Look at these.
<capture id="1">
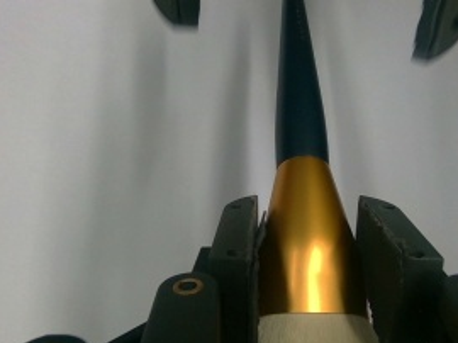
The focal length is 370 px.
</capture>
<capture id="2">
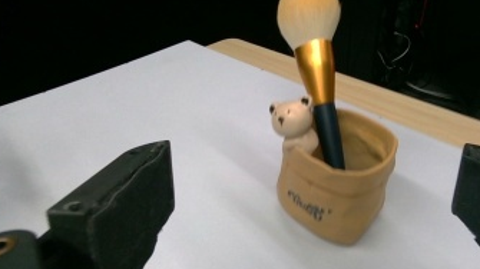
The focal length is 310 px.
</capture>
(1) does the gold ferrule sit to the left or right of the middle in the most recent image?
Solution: right
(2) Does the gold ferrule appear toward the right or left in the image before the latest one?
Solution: right
